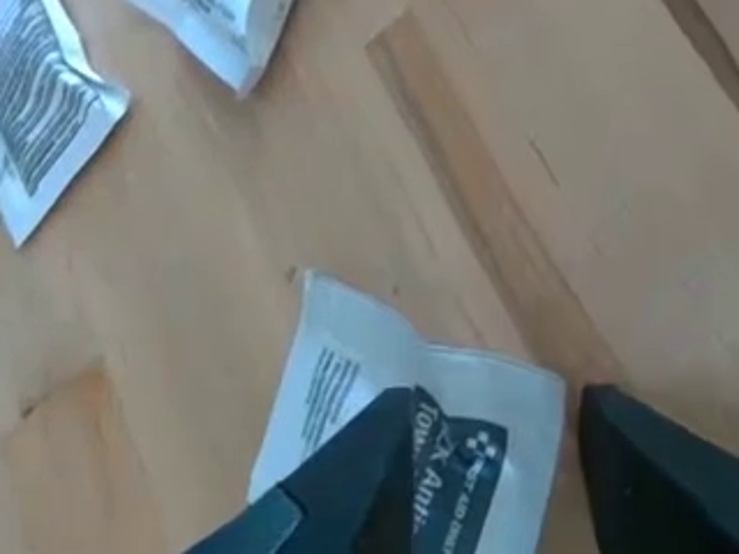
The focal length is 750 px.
1. From the wrist camera's point of view, how high or low is the white packet seen at (28, 81) relative to the gripper's aim? In mm, please. Tell me briefly.
Move 42mm up.
2. how far till the fingertips are even with the white packet seen at (28, 81)
In mm, please. Tell me briefly.
I'd say 86mm.
3. Measure the sideways offset of the white packet seen at (28, 81) from the jaws. In mm, please. Tell me briefly.
That's 108mm left.
